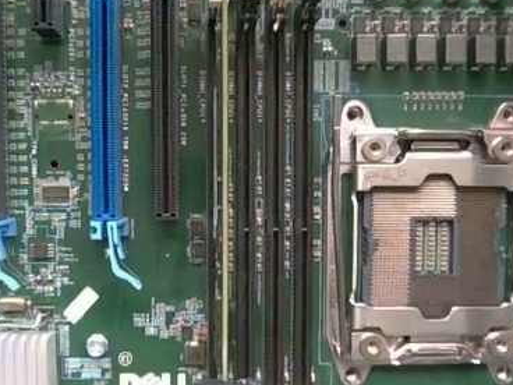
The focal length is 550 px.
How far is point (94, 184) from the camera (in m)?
0.19
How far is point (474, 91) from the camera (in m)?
0.20
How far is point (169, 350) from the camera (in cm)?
20.1
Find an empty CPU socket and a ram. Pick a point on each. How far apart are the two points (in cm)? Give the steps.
Empty CPU socket: at (431, 243), depth ≈ 19.8 cm
Ram: at (223, 194), depth ≈ 19.5 cm
Offset across the image ≈ 7.7 cm
Depth offset = 19.8 - 19.5 = 0.3 cm
Total distance = √(offset across the image² + depth offset²) = √(7.7² + 0.3²) = 7.7 cm
